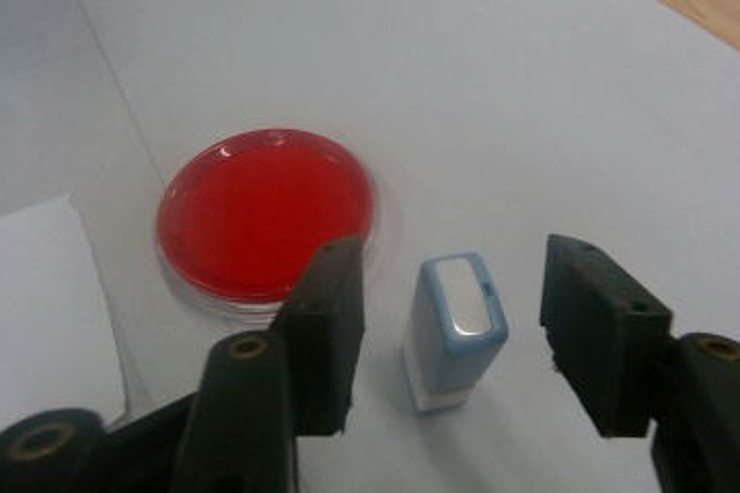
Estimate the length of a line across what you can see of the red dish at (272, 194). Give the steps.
True span ≈ 7.4 cm
Edge pixels: (179, 272), (343, 149)
Span in the image = √((343 - 179)² + (272 - 149)²) = 205 px
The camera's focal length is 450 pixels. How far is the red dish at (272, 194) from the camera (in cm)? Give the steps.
Depth = focal length × true span / span in the image = 450 × 7.4 / 205 = 16.2 cm
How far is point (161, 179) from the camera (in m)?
0.18
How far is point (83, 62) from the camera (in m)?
0.22
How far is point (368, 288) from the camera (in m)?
0.16
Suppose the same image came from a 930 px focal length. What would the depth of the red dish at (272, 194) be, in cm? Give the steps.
Depth = focal length × true span / span in the image = 930 × 7.4 / 205 = 33.6 cm
